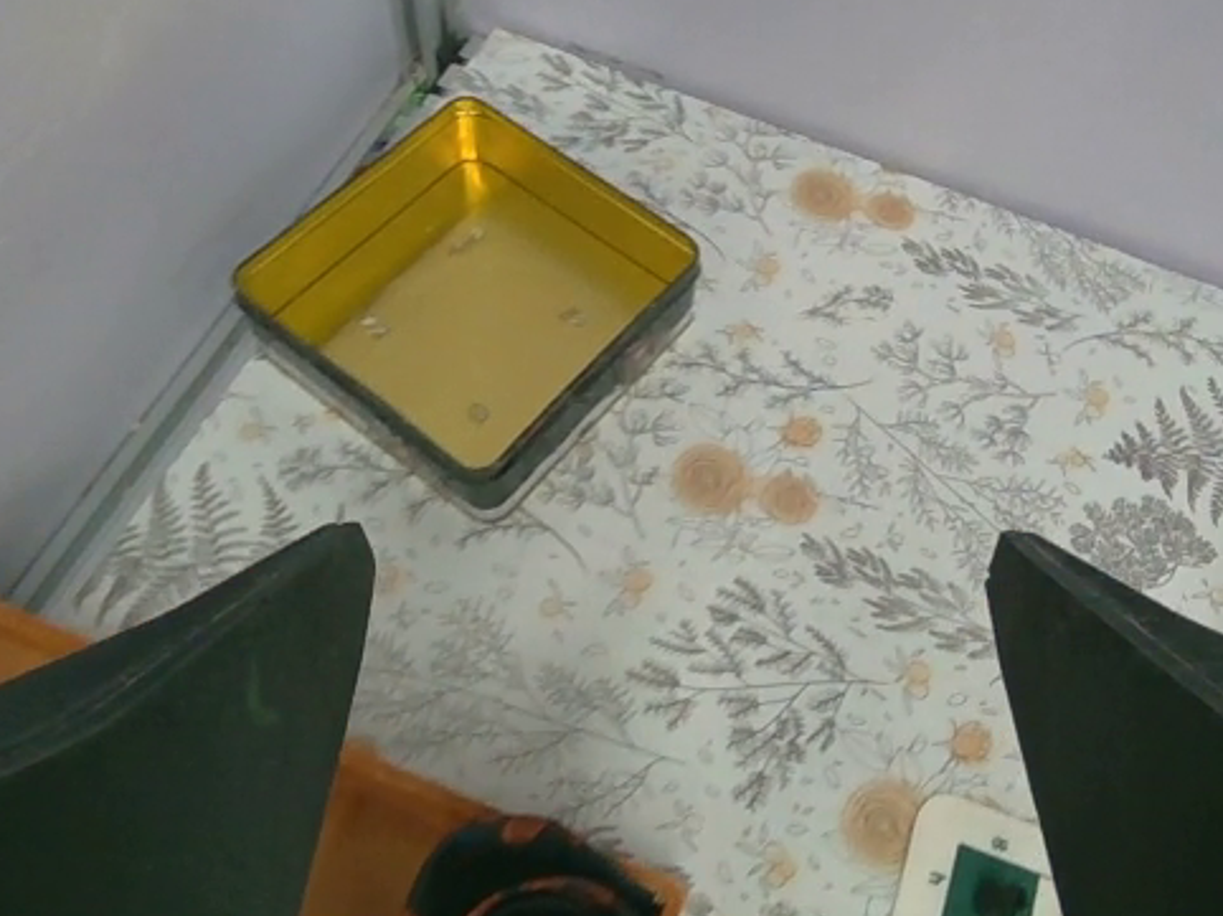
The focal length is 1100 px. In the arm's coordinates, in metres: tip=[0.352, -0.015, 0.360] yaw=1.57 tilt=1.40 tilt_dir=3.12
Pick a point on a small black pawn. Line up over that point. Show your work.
Small black pawn: pixel (998, 899)
Going straight down, the gripper lands at: (623, 868)
Offset right in the picture ~ 0.161 m
Offset up in the picture ~ -0.003 m
Picture right, in the arm's axes = (cos(yaw), sin(yaw)) = (cos(1.57), sin(1.57)) = (0.001, 1.000)
Picture up, in the arm's axes = (-sin(yaw), cos(yaw)) = (-1.000, 0.001)
Move = offset right * picture right + offset up * picture up = 0.161 * (0.001, 1.000) + (-0.003) * (-1.000, 0.001) = (0.003, 0.161) m
Target = tip + move = (0.352, -0.015) + (0.003, 0.161) = (0.355, 0.146) m
Distance to move = sqrt(0.003**2 + 0.161**2) = 0.161 m
Lined up before moving (within 0.02 m)? 0.161 >= 0.02, so no
